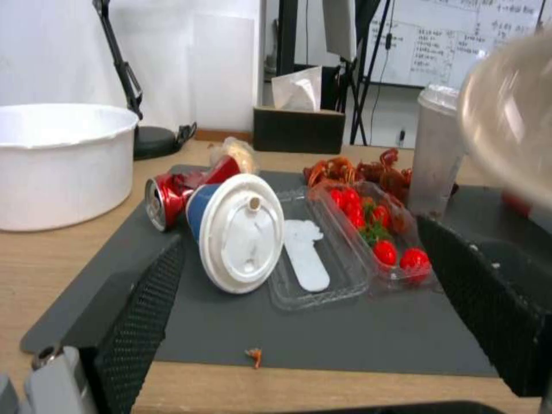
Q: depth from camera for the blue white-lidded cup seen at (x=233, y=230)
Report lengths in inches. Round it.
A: 10 inches
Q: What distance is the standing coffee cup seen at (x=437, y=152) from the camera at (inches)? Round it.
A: 17 inches
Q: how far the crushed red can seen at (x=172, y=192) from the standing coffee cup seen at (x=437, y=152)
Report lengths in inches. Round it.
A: 15 inches
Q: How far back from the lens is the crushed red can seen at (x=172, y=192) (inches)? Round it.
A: 14 inches
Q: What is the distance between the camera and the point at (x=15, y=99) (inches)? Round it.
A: 30 inches
